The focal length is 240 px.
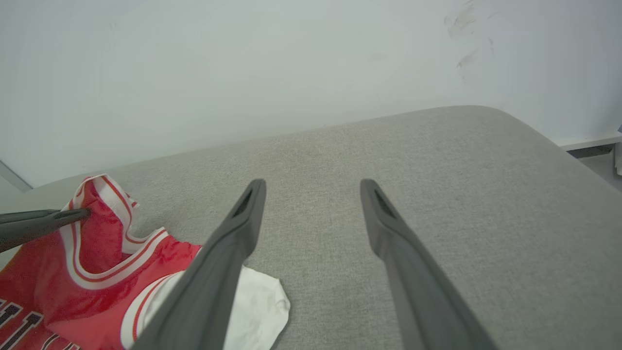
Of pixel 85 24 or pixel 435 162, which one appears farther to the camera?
pixel 85 24

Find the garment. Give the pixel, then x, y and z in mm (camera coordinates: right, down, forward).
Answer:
(102, 272), at (-213, 103, 234)

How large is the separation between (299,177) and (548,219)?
276mm

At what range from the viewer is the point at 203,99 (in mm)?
589

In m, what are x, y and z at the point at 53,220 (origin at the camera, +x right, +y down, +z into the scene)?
(-0.234, 0.044, 0.205)

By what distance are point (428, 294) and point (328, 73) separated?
21.86 inches

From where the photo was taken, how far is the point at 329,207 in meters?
0.278

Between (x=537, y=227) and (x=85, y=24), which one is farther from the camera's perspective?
(x=85, y=24)

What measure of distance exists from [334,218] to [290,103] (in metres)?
0.407

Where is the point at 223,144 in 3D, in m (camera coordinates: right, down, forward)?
(-0.241, -0.080, 0.667)

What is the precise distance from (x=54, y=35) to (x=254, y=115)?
47.6 centimetres

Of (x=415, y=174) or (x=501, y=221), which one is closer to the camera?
(x=501, y=221)

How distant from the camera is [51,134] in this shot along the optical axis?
2.134 feet

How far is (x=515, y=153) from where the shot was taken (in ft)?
0.990

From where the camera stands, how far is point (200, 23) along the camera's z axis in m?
0.489

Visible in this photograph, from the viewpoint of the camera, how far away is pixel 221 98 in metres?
0.587

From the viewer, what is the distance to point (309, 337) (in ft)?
0.612

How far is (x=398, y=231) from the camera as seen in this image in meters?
0.081
